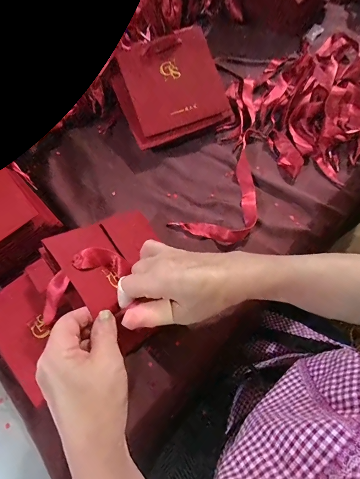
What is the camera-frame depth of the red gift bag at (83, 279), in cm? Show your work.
Opposite edges: (59, 234), (114, 311)
Actual size across the view ≈ 9.8 cm
Apparent size = sqrt((114 - 59)^2 + (311 - 234)^2) = 95 px
Focal length ≈ 280 px
Distance from the camera = focal length * actual size / apparent size = 280 * 9.8 / 95 = 28.9 cm
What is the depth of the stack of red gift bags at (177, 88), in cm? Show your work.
Opposite edges: (119, 104), (216, 66)
Actual size across the view ≈ 16.3 cm
Apparent size = sqrt((216 - 119)^2 + (104 - 66)^2) = 104 px
Distance from the camera = focal length * actual size / apparent size = 280 * 16.3 / 104 = 43.9 cm
